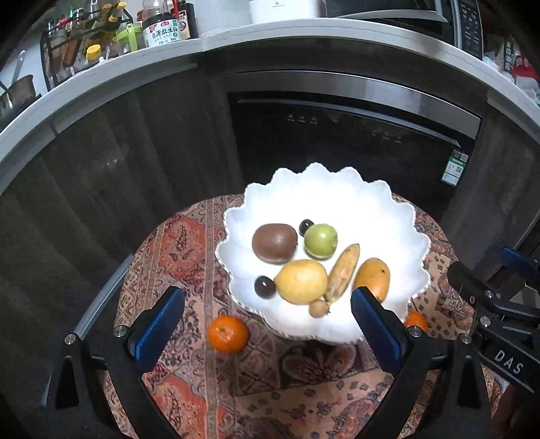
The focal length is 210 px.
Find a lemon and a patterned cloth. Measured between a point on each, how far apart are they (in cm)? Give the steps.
Lemon: pixel (300, 282), depth ≈ 22.3 cm
Patterned cloth: pixel (278, 389), depth ≈ 18.8 cm
Offset across the image ≈ 12.8 cm
Depth offset = 22.3 - 18.8 = 3.5 cm
Straight-line distance = √(offset across the image² + depth offset²) = √(12.8² + 3.5²) = 13.3 cm
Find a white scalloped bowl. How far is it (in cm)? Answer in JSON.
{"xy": [362, 211], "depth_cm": 32.1}
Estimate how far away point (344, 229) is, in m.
0.323
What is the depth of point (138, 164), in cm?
35.7
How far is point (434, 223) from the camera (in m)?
0.316
